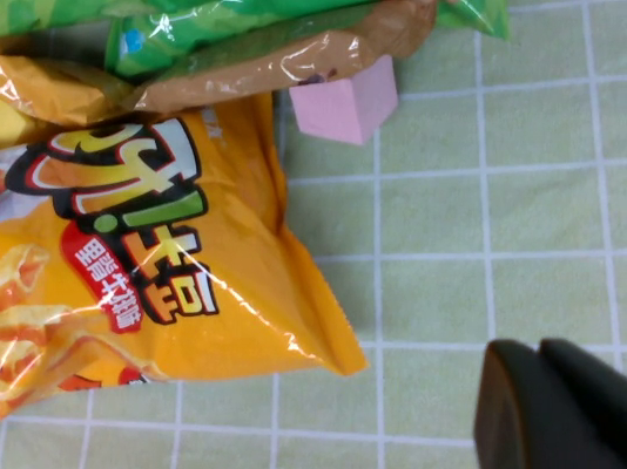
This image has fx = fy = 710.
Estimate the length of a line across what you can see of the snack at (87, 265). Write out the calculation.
Actual size ≈ 12.1 cm
Opposite edges: (58, 135), (114, 384)
Size in pixels = √((114 - 58)² + (384 - 135)²) = 255 px
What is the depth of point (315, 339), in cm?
29.1
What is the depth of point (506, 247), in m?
0.32
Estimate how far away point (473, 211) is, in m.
0.33
